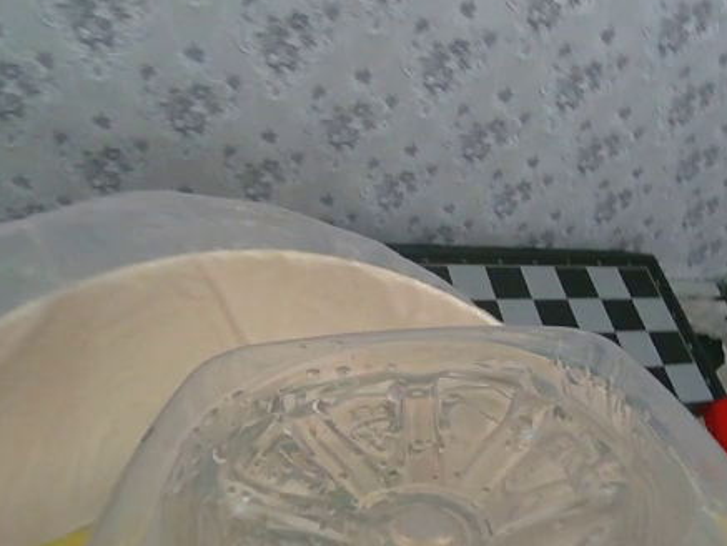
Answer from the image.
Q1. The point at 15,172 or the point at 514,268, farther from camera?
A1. the point at 514,268

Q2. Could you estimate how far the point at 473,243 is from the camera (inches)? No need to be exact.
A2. around 26 inches

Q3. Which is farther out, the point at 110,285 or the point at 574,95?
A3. the point at 574,95

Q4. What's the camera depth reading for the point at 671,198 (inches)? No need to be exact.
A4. around 26 inches

